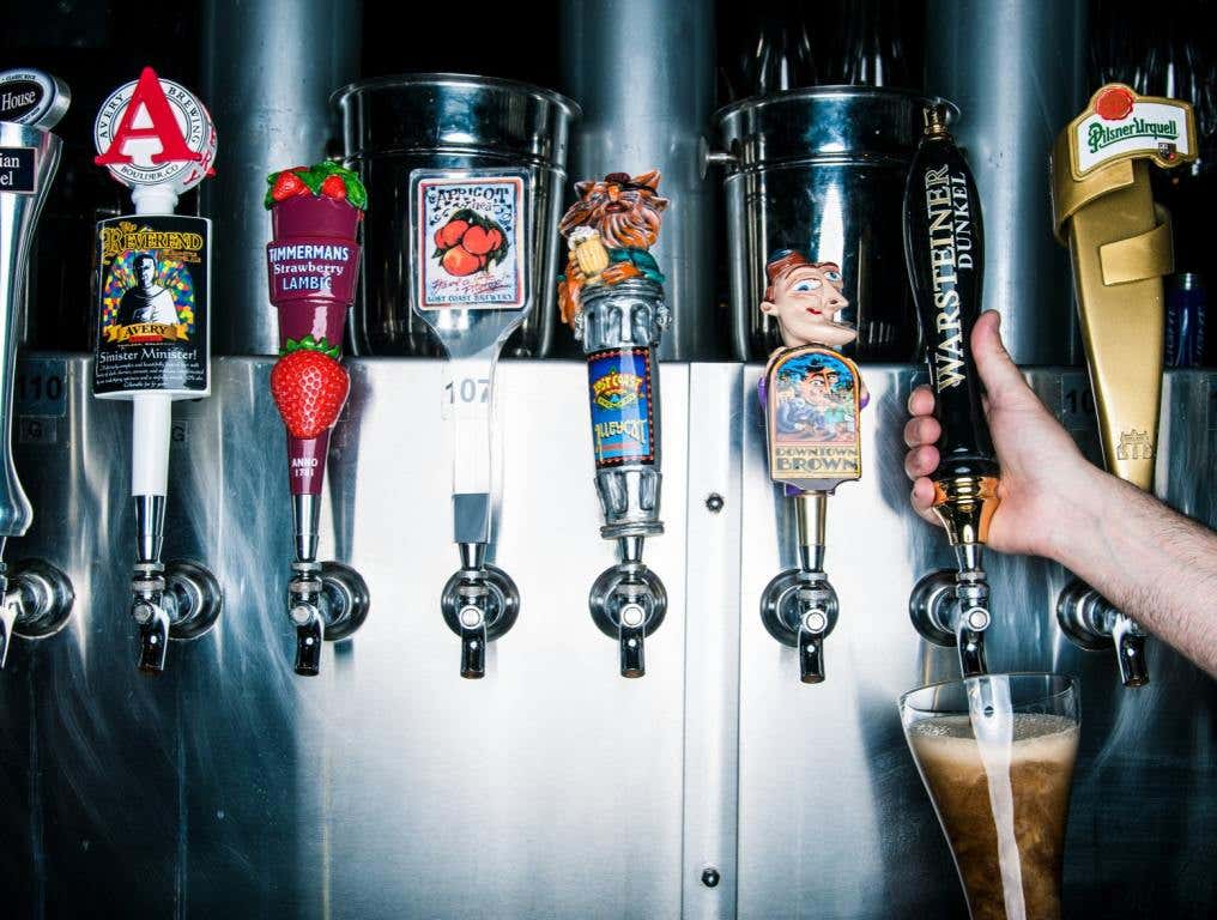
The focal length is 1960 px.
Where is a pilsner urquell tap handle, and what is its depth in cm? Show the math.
Position in the image: (1121, 303)
Endpoints: (1121, 84), (1126, 683)
Size in pixels = √((1126 − 1121)² + (683 − 84)²) = 599 px
Real size ≈ 41.9 cm
Distance = focal length × real size ÷ size in pixels = 1960 × 41.9 ÷ 599 = 137.1 cm
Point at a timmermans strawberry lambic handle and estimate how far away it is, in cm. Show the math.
Position in the image: (313, 381)
Endpoints: (313, 165), (316, 673)
Size in pixels = √((316 − 313)² + (673 − 165)²) = 508 px
Real size ≈ 34.2 cm
Distance = focal length × real size ÷ size in pixels = 1960 × 34.2 ÷ 508 = 132.0 cm
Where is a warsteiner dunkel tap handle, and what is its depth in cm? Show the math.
Position in the image: (954, 377)
Endpoints: (938, 104), (968, 675)
Size in pixels = √((968 − 938)² + (675 − 104)²) = 572 px
Real size ≈ 38.6 cm
Distance = focal length × real size ÷ size in pixels = 1960 × 38.6 ÷ 572 = 132.3 cm
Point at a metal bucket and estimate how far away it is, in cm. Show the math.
Position in the image: (449, 141)
Endpoints: (421, 353), (468, 78)
Size in pixels = √((468 − 421)² + (353 − 78)²) = 279 px
Real size ≈ 20.1 cm
Distance = focal length × real size ÷ size in pixels = 1960 × 20.1 ÷ 279 = 141.2 cm
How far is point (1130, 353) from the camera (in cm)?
136.2
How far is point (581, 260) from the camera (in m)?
1.314
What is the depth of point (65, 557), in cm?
137.4
